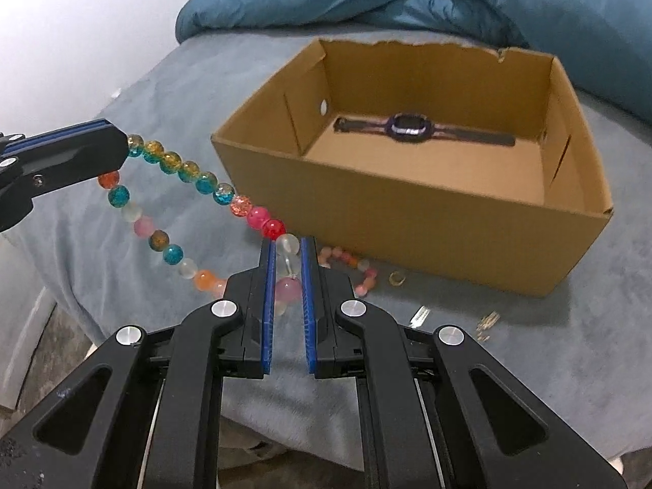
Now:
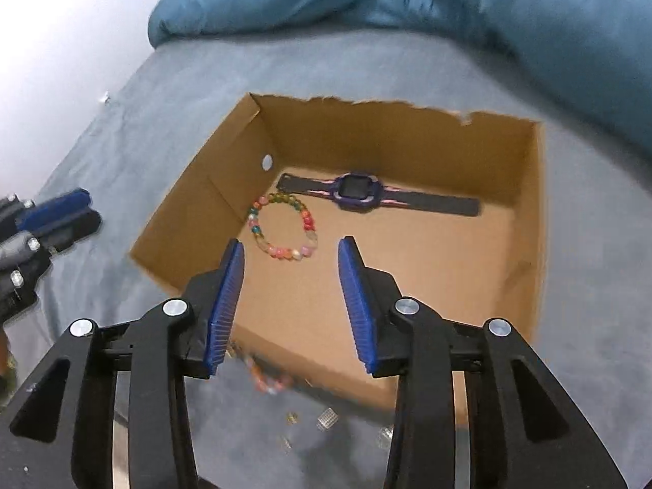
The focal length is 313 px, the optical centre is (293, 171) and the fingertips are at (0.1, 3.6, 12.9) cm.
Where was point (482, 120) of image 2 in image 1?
[514, 57]
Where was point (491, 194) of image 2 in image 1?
[521, 131]
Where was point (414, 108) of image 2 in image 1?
[462, 48]
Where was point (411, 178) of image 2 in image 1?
[453, 120]
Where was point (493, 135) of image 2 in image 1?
[523, 72]
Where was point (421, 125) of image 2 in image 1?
[467, 65]
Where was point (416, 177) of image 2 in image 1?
[458, 118]
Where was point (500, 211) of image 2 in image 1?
[531, 145]
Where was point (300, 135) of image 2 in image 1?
[356, 83]
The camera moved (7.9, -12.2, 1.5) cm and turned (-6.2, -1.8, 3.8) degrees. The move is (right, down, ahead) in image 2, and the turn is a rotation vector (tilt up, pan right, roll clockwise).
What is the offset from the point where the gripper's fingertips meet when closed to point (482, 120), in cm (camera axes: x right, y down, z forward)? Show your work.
In image 1: (514, 57)
Lens distortion: too large to triangulate
Depth: about 22.2 cm
Right of the camera: about 15.6 cm
Down from the camera: about -4.2 cm
Offset = (right, down, depth) - fingertips = (15.6, -4.2, 22.2) - (0.1, 3.6, 12.9) = (15.5, -7.8, 9.3) cm
Between the fingers? no
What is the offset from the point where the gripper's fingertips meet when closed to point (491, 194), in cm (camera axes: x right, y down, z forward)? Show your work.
In image 1: (521, 131)
Lens distortion: too large to triangulate
Depth: about 27.3 cm
Right of the camera: about 20.2 cm
Down from the camera: about 2.4 cm
Offset = (right, down, depth) - fingertips = (20.2, 2.4, 27.3) - (0.1, 3.6, 12.9) = (20.1, -1.2, 14.4) cm
Between the fingers? no
